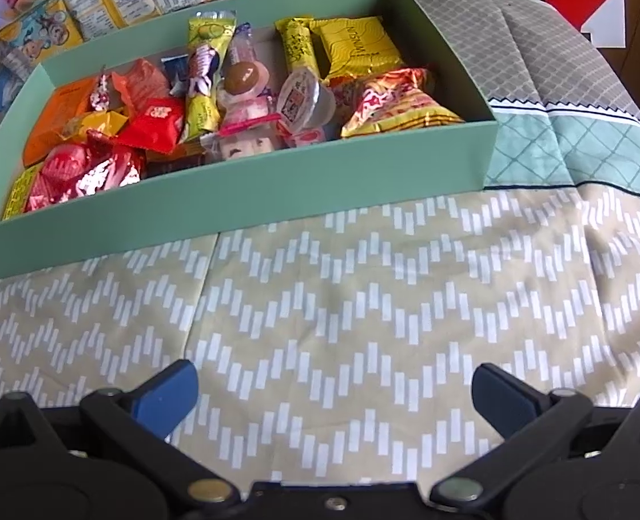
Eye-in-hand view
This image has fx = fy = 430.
What's the z-distance of the spot at 122,356 from the camera? Answer in a sentence.

Measured from the camera, the spot at 122,356 is 22.8 cm away.

Tell me the distance from the camera to the spot at 349,295. Answer in a sentence.

The camera's distance to the spot at 349,295 comes out to 23.5 cm.

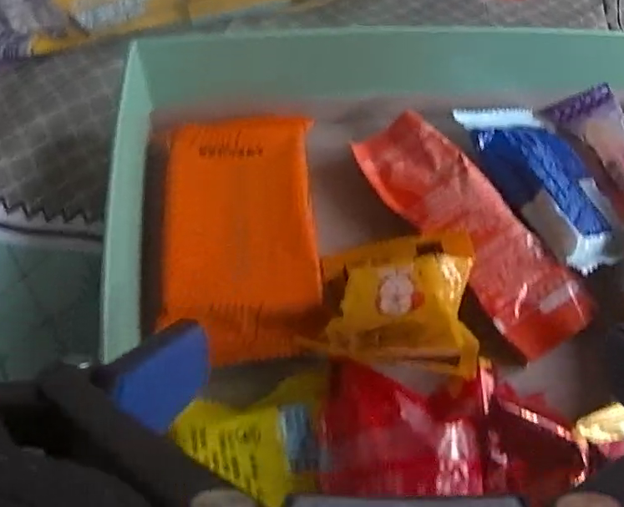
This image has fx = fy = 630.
What's the z-distance of the spot at 135,43 from the camera? Answer in a sentence.

Measured from the camera, the spot at 135,43 is 23.9 cm away.

Tell me the distance from the camera to the spot at 210,48. Answer in a sentence.

The camera's distance to the spot at 210,48 comes out to 24.5 cm.

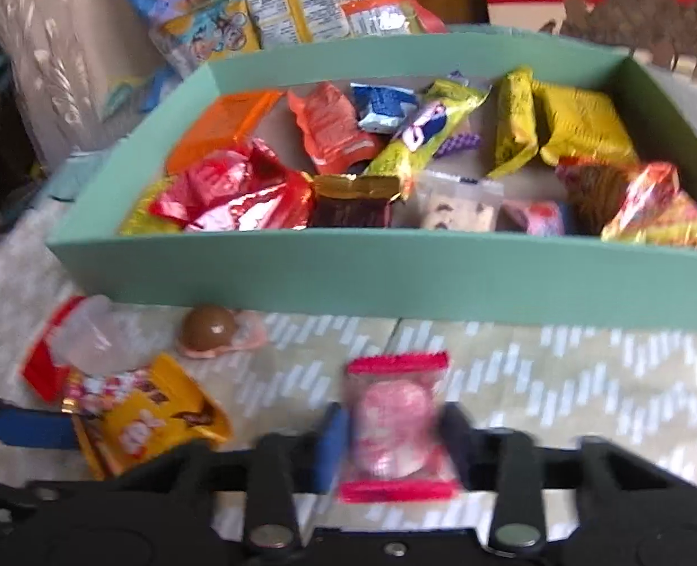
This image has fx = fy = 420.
What's the z-distance of the spot at 629,316 from the camera? Answer in a sentence.

Measured from the camera, the spot at 629,316 is 16.3 cm away.

Tell me the distance from the camera to the spot at 399,526. Answer in a sentence.

The camera's distance to the spot at 399,526 comes out to 13.5 cm.

